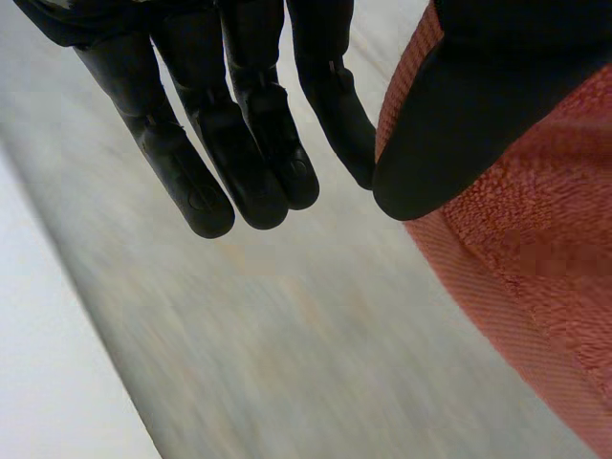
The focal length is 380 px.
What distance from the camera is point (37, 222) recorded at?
0.540 metres

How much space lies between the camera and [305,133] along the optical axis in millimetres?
537

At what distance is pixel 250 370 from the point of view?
48.7 centimetres

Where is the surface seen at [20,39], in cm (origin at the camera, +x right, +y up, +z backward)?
(-44.9, 30.3, -58.5)

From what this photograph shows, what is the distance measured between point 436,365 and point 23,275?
537mm

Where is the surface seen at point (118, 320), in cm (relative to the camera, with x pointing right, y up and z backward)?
(-25.9, -12.1, -51.1)

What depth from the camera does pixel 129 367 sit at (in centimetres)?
49.9

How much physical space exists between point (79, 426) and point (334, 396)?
306mm

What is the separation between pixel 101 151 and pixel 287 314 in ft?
1.187

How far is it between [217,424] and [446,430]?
0.935 feet

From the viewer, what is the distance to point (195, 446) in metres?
0.476

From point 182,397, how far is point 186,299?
12.6 centimetres

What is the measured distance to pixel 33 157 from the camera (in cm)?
55.4

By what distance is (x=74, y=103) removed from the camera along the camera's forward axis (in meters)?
0.562

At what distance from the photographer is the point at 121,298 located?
0.516 meters

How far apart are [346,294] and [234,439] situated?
0.233 meters

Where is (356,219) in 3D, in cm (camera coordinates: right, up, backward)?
(6.7, 1.8, -50.9)

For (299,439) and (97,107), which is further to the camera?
(97,107)

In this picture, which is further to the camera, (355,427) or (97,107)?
(97,107)

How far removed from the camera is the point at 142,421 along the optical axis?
0.485m
